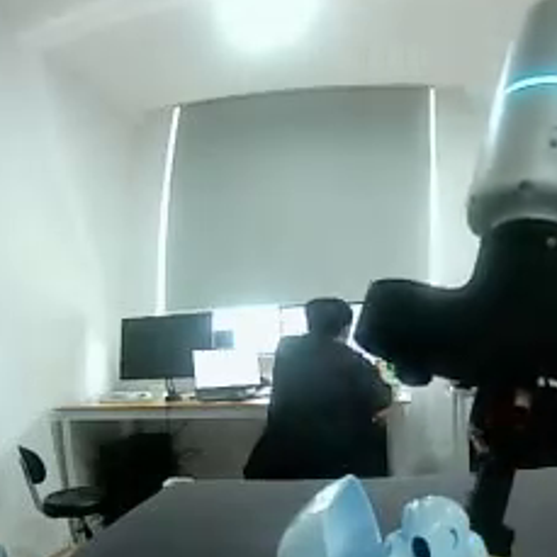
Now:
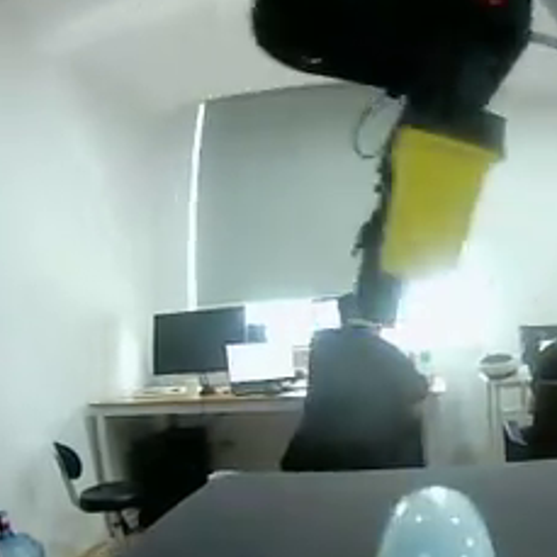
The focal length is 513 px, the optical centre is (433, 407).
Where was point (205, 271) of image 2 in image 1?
[174, 275]
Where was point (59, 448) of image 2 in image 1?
[23, 452]
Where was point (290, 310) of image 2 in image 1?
[257, 316]
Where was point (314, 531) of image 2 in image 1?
[269, 539]
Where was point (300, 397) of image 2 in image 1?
[264, 405]
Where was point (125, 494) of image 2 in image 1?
[89, 500]
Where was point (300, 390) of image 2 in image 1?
[264, 397]
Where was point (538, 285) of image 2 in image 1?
hidden
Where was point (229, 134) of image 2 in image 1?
[203, 138]
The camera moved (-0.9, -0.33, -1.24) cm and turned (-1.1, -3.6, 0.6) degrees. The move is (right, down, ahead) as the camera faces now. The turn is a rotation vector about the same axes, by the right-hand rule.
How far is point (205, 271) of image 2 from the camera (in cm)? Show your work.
Match in image 1: (174, 275)
Lens distortion: too large to triangulate
Estimated depth ≈ 261.2 cm
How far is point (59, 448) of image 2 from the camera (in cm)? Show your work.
Match in image 1: (23, 452)
Lens distortion: too large to triangulate
Estimated depth ≈ 145.9 cm
